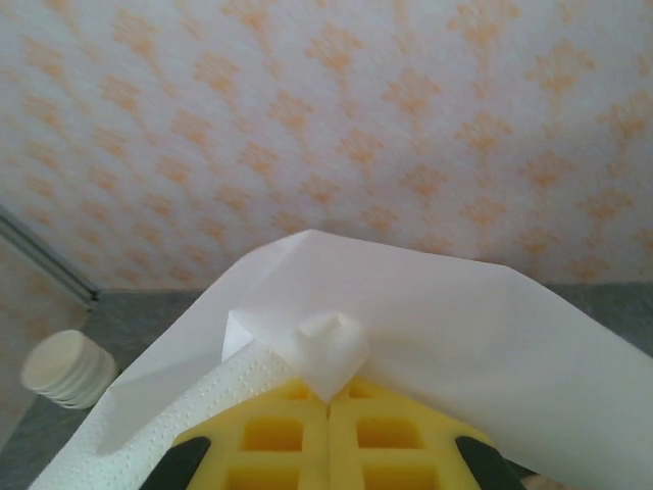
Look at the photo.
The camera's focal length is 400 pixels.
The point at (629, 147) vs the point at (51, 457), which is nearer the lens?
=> The point at (629, 147).
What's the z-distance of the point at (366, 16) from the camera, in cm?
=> 38.0 cm.
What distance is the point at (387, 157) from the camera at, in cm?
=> 49.9 cm.
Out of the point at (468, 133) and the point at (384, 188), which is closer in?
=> The point at (468, 133).
